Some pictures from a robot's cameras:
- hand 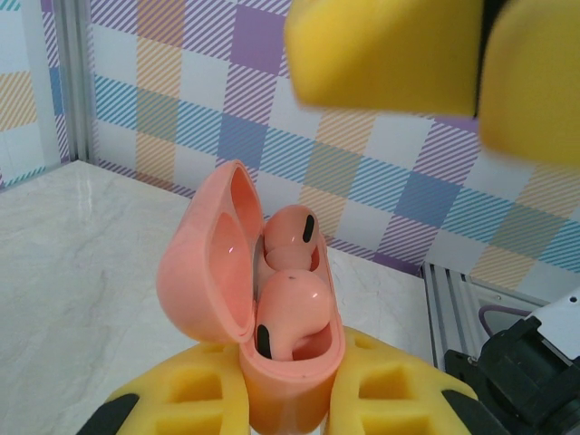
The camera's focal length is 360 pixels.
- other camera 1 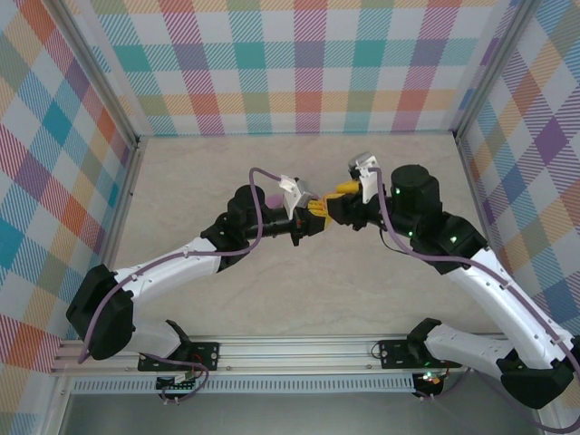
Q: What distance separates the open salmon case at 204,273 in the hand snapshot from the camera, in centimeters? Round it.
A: Its depth is about 6 centimetres.
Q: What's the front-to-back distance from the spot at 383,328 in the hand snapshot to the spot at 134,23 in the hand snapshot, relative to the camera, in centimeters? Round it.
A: Estimated 11 centimetres.
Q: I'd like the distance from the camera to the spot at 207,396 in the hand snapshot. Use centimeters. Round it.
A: The camera is 7 centimetres from the spot at 207,396 in the hand snapshot.
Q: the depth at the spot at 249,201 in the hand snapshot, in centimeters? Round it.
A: That's 10 centimetres.
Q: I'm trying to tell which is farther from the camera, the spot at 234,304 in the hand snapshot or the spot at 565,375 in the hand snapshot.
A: The spot at 565,375 in the hand snapshot is the farther one.
